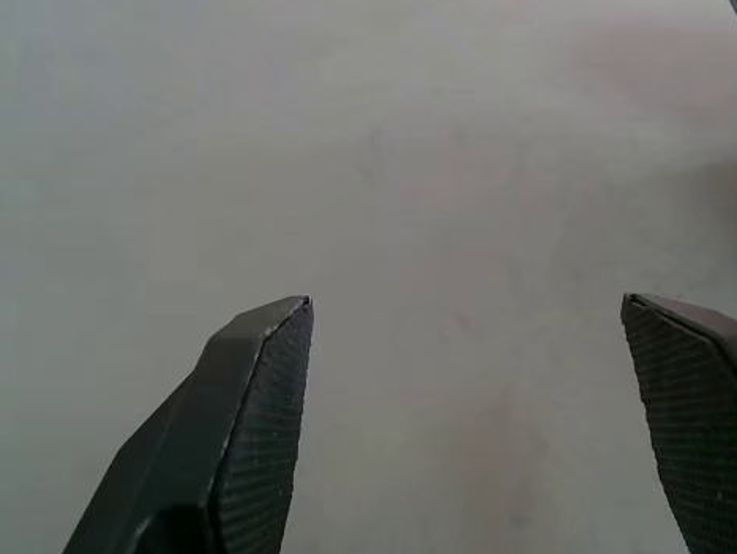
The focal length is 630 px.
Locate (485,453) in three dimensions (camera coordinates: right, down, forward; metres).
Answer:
(0.026, 0.039, 0.137)

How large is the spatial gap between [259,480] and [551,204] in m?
0.148

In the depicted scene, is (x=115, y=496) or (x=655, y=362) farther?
(x=655, y=362)

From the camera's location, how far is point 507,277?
17.5 centimetres

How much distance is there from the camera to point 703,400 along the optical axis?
0.246 feet

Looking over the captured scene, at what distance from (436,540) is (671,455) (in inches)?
2.24

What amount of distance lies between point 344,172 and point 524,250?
0.214 feet

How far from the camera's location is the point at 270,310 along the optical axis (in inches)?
3.60

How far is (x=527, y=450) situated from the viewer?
13.6 centimetres

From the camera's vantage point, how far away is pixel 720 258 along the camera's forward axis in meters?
0.176

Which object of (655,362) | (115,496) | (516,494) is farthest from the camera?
(516,494)

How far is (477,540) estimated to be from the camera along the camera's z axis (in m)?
0.125

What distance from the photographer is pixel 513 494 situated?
130mm

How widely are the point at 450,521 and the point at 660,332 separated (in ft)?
0.207

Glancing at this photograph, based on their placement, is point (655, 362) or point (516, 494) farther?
point (516, 494)

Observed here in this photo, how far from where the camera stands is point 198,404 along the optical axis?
0.068 m

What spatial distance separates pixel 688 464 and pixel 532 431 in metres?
0.061

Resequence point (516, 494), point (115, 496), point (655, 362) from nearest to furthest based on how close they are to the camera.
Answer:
point (115, 496) → point (655, 362) → point (516, 494)

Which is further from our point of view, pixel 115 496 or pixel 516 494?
pixel 516 494

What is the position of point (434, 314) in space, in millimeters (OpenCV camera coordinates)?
(18, 10, 168)

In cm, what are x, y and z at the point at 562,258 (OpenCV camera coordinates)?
(5.7, -0.6, 17.9)

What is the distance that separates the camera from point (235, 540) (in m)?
0.064
